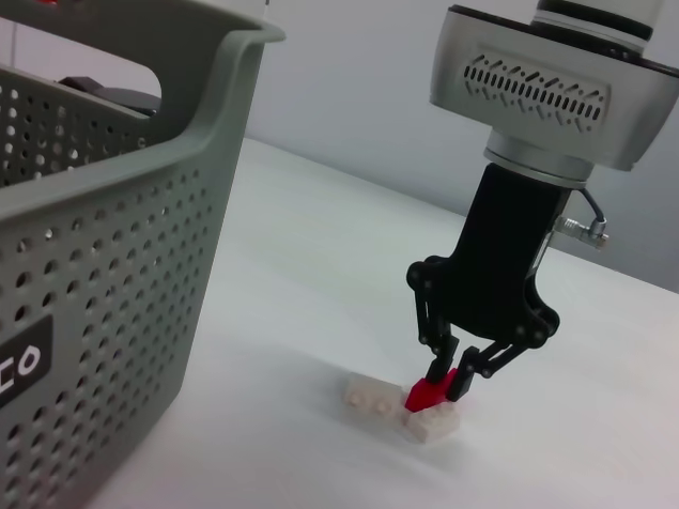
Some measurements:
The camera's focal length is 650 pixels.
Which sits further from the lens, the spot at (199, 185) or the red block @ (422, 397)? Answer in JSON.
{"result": "red block @ (422, 397)"}
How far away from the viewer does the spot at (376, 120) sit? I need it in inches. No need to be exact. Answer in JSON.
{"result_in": 32}
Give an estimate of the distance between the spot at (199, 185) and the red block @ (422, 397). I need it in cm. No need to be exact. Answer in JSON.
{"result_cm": 20}
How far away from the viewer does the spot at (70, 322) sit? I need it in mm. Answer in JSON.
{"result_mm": 198}
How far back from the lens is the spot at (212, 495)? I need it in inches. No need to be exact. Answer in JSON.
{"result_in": 12}
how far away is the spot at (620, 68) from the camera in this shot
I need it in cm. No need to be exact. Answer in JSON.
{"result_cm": 26}
